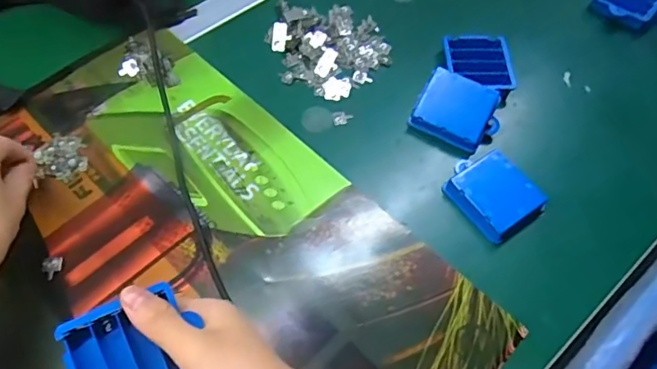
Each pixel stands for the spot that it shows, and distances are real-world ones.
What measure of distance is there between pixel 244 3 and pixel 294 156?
0.205 metres

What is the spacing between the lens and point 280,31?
1.806 ft

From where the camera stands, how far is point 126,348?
0.323 meters

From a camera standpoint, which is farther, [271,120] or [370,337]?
[271,120]

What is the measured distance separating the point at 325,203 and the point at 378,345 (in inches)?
4.98

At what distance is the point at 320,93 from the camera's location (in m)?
0.522

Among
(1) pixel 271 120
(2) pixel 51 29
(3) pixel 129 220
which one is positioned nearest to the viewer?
(3) pixel 129 220

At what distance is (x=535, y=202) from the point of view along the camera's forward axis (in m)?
0.452

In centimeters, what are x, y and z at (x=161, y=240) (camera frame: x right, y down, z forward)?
(-13.9, 4.7, 43.8)

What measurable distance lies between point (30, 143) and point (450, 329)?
1.304 feet

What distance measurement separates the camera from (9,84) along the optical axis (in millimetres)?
511

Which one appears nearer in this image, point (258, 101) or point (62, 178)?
point (62, 178)

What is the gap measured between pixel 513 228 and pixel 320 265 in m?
0.166

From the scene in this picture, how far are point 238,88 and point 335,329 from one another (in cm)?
25.2

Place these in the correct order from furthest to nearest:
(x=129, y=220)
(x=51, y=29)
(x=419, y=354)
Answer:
(x=51, y=29)
(x=129, y=220)
(x=419, y=354)

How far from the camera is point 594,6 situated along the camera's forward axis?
58.9 centimetres

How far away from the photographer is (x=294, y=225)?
17.69 inches

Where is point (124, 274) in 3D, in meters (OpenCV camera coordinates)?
(-0.164, 0.072, 0.424)

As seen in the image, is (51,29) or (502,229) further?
(51,29)

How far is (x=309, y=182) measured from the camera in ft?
1.545

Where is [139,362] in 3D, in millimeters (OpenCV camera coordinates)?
(-115, 108, 323)

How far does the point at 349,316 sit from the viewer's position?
16.44 inches

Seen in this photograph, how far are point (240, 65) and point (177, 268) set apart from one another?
0.718 feet
